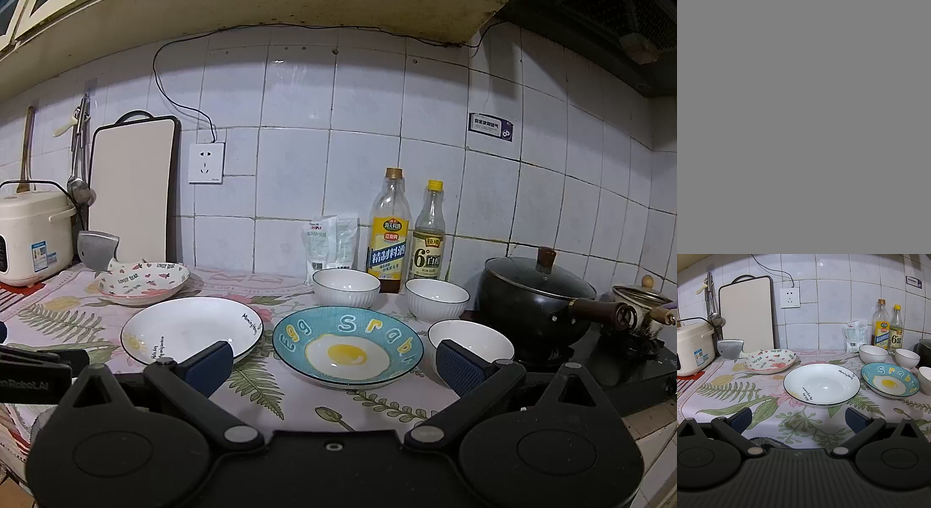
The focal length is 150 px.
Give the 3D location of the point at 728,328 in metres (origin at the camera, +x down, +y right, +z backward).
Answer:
(-0.253, -0.361, -0.603)

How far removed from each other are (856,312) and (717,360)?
2.327ft

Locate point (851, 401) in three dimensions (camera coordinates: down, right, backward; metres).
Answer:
(0.053, 0.119, -0.352)

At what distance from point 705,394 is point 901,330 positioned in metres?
0.842

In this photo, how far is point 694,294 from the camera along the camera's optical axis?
1.728 feet

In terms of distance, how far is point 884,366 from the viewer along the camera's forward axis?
46.4cm

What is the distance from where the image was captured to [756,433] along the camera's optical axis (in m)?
0.313

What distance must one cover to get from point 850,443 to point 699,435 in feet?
0.265

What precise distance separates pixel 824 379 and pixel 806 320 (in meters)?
0.329

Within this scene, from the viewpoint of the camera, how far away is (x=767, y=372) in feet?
1.548

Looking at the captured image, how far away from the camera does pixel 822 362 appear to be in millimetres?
562

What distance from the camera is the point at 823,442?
285mm

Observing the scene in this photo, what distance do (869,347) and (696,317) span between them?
34.05 inches

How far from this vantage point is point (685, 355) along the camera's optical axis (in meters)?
0.441

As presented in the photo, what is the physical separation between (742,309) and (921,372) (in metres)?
0.765

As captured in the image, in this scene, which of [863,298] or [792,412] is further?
[863,298]

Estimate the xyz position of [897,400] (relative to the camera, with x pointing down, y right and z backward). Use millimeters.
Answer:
(55, 257, -340)

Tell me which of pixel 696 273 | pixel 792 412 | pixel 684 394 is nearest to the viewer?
pixel 792 412

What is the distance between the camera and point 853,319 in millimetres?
603

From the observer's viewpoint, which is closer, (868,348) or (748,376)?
(748,376)

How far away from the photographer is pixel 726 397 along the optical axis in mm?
384

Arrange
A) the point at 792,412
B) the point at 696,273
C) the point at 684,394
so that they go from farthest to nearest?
the point at 696,273
the point at 684,394
the point at 792,412

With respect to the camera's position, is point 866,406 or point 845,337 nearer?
point 866,406
